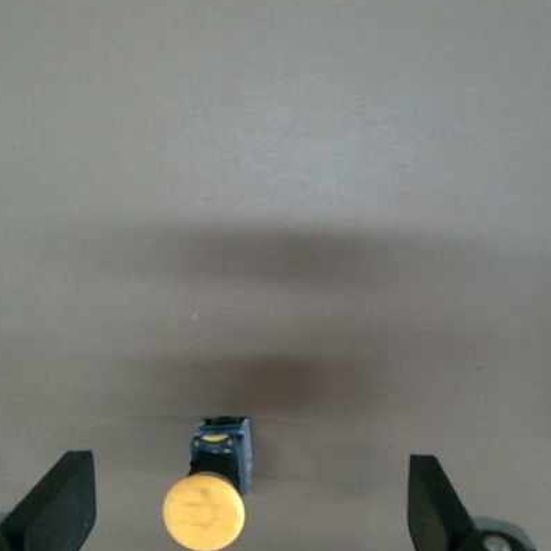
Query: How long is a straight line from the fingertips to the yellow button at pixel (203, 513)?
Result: 10.7 centimeters in a straight line.
